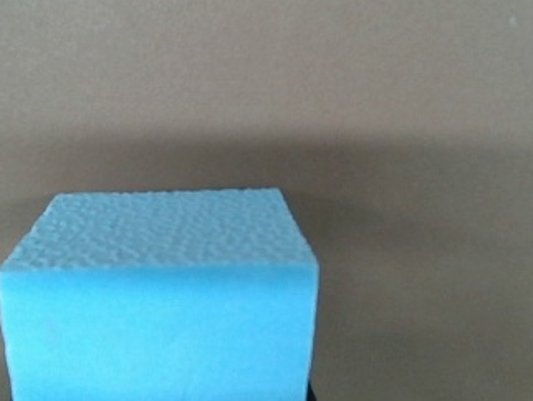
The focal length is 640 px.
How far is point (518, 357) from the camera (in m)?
0.188
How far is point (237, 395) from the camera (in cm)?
12.1
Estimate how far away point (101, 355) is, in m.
0.117
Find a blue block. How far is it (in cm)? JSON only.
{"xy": [158, 310], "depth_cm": 11.6}
